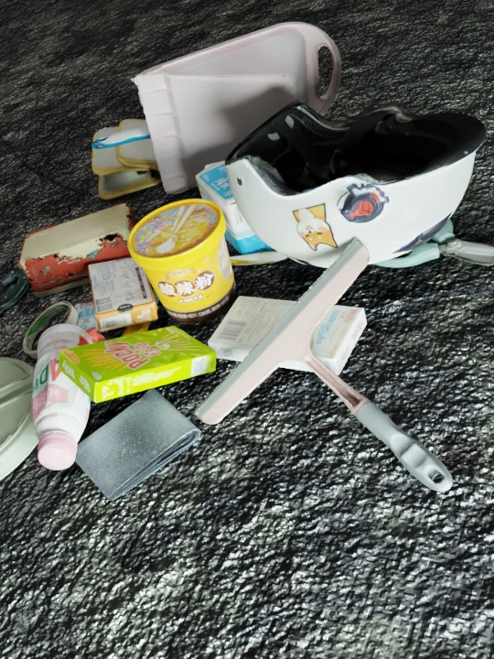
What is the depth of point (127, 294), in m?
1.064
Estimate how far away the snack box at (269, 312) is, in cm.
92.9
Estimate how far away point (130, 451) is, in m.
0.881
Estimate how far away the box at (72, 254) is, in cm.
117.9
